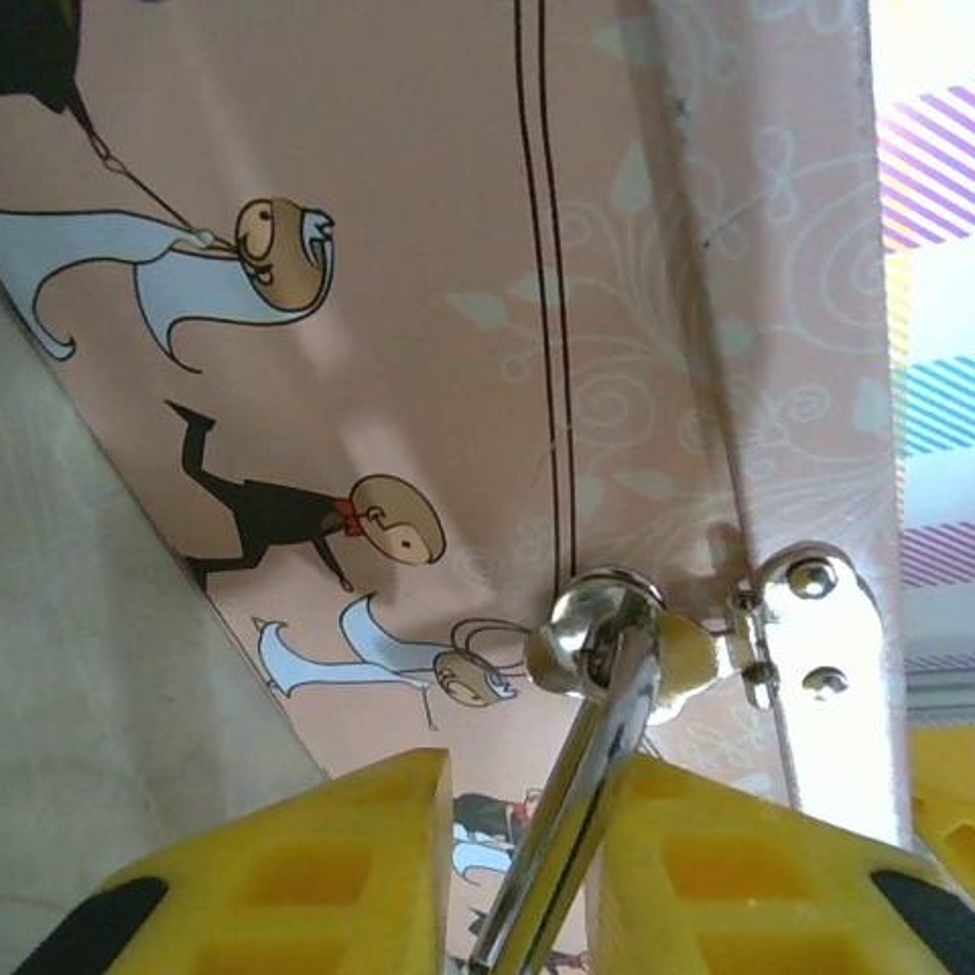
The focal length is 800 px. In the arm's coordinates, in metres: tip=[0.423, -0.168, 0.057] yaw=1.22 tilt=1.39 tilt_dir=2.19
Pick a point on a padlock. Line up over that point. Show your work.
Padlock: at (596, 626)
Spot straight below the gripper: (215, 805)
Gap right in the image ≈ -0.011 m (measured in the arm's xy plane; from this camera angle, the point appears right of the landing spot)
Gap up in the image ≈ 0.015 m
Image right, in the arm's axes = (cos(yaw), sin(yaw)) = (cos(1.22), sin(1.22)) = (0.344, 0.939)
Image up, in the arm's axes = (-sin(yaw), cos(yaw)) = (-0.939, 0.344)
Move = gap right * image right + gap up * image up = -0.011 * (0.344, 0.939) + 0.015 * (-0.939, 0.344) = (-0.018, -0.005) m
Target = tip + move = (0.423, -0.168) + (-0.018, -0.005) = (0.405, -0.173) m
Distance to move = sqrt((-0.018)^2 + (-0.005)^2) = 0.019 m
Lined up before the move (within 0.02 m)? 0.019 < 0.02, so yes
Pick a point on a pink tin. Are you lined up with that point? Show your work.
Pink tin: at (474, 244)
Spot straight below the gripper: (215, 805)
Gap right in the image ≈ -0.044 m (measured in the arm's xy plane; from this camera angle, the point appears right of the landing spot)
Gap up in the image ≈ 0.041 m
Image right, in the arm's axes = (cos(yaw), sin(yaw)) = (cos(1.22), sin(1.22)) = (0.344, 0.939)
Image up, in the arm's axes = (-sin(yaw), cos(yaw)) = (-0.939, 0.344)
Move = gap right * image right + gap up * image up = -0.044 * (0.344, 0.939) + 0.041 * (-0.939, 0.344) = (-0.054, -0.027) m
Target = tip + move = (0.423, -0.168) + (-0.054, -0.027) = (0.369, -0.195) m
Distance to move = sqrt((-0.054)^2 + (-0.027)^2) = 0.060 m
Lined up (within 0.02 m)? 0.060 >= 0.02, so no
